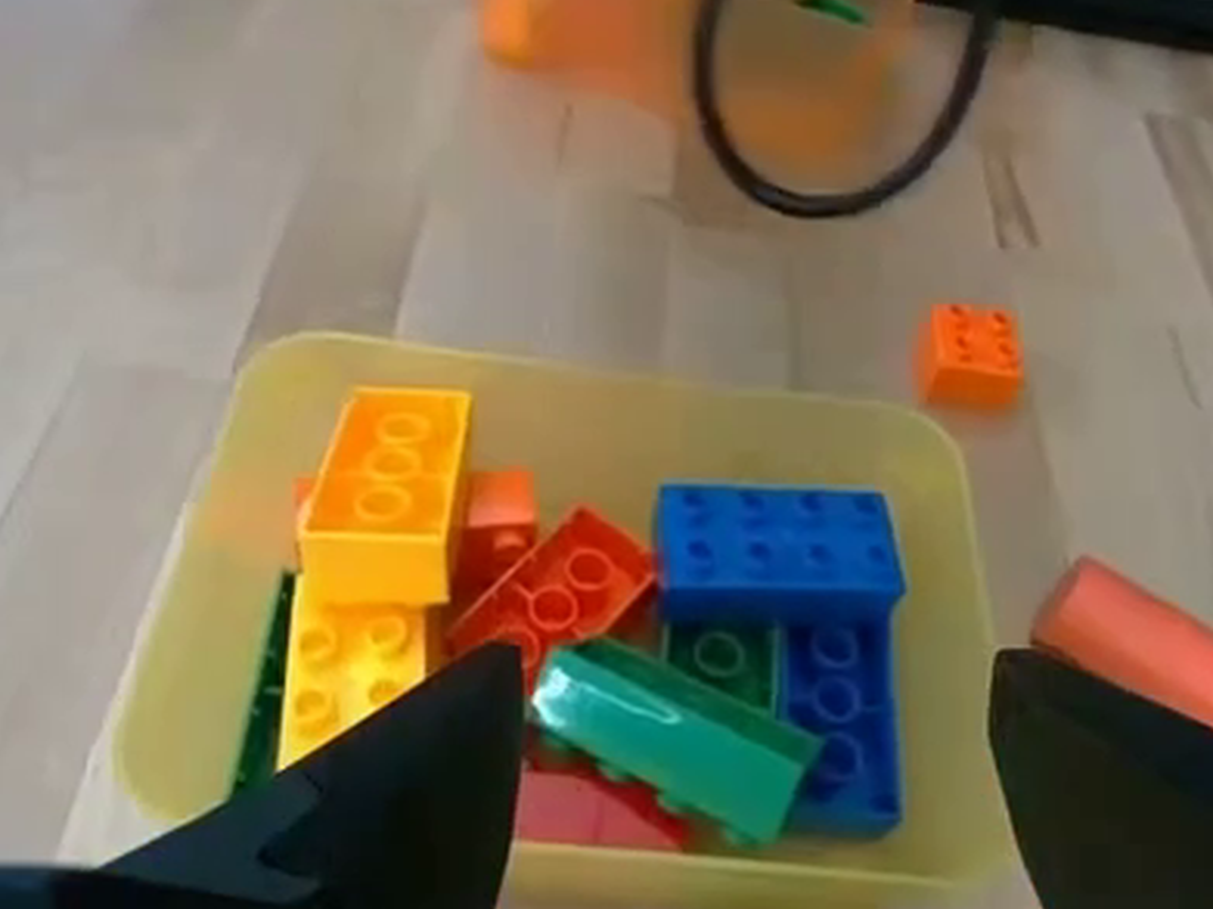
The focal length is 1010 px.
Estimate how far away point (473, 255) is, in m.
0.373
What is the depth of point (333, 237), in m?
0.368
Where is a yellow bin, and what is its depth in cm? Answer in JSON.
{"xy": [609, 432], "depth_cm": 28.0}
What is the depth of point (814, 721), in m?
0.263
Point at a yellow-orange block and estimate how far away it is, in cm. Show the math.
Position in the image: (380, 519)
Opposite edges: (314, 491), (459, 503)
Apparent size = √((459 − 314)² + (503 − 491)²) = 145 px
Real size ≈ 3.3 cm
Depth = focal length × real size ÷ apparent size = 1010 × 3.3 ÷ 145 = 23.0 cm
